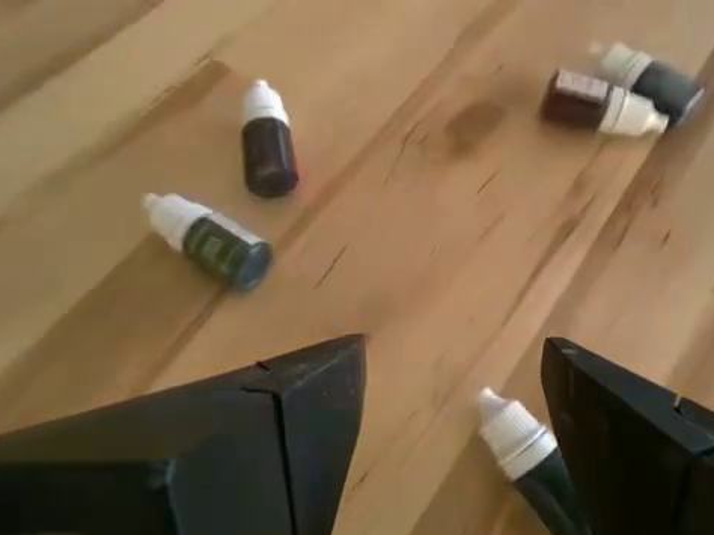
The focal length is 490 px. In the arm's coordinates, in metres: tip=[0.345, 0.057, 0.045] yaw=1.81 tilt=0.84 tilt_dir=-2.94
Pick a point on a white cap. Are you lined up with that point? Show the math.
White cap: pixel (520, 439)
Going straight down, the gripper lands at: (440, 406)
Offset right in the picture ≈ 0.023 m
Offset up in the picture ≈ -0.012 m
Picture right, in the arm's axes = (cos(yaw), sin(yaw)) = (cos(1.81), sin(1.81)) = (-0.237, 0.972)
Picture up, in the arm's axes = (-sin(yaw), cos(yaw)) = (-0.972, -0.237)
Move = offset right * picture right + offset up * picture up = 0.023 * (-0.237, 0.972) + (-0.012) * (-0.972, -0.237) = (0.006, 0.025) m
Target = tip + move = (0.345, 0.057) + (0.006, 0.025) = (0.351, 0.082) m
Length of the move = sqrt(0.006^2 + 0.025^2) = 0.026 m
Lined up (within 0.02 m)? 0.026 >= 0.02, so no
